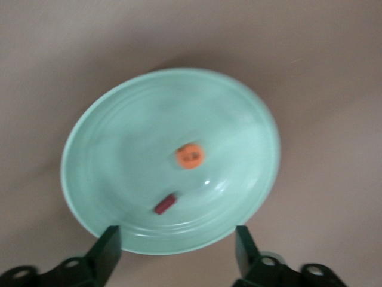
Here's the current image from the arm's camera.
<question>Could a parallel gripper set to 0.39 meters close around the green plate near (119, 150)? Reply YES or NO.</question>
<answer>YES</answer>
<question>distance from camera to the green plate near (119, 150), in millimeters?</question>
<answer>Estimated at 208 millimeters.</answer>
